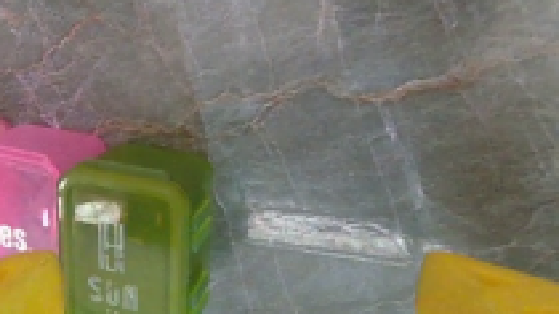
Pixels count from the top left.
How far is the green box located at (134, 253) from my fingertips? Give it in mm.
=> 24
